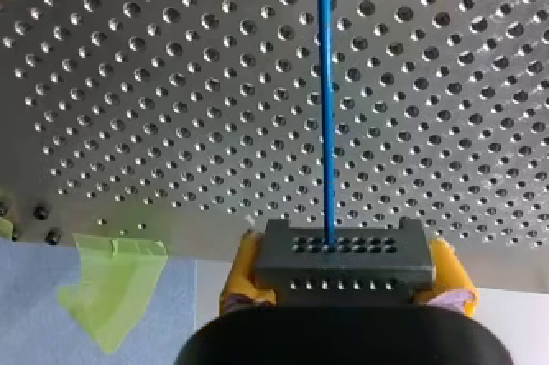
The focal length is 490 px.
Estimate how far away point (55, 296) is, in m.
0.53
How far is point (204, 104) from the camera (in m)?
0.30
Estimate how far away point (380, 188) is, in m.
0.35
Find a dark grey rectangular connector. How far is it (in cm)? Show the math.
Position in the image: (367, 270)
Edges: (257, 263), (431, 261)
Span in pixels = √((431 - 257)² + (263 - 261)²) = 174 px
Physical span ≈ 4.1 cm
Depth = focal length · physical span / span in pixels = 490 · 4.1 / 174 = 11.5 cm
